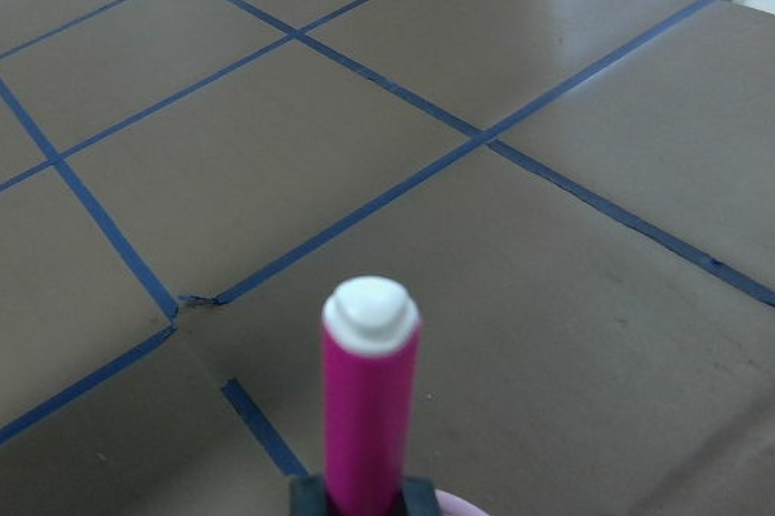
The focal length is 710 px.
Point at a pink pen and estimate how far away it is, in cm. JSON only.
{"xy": [372, 321], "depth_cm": 10.6}
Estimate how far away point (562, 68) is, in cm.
52.7
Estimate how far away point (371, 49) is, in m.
0.601
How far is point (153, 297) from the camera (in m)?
0.445
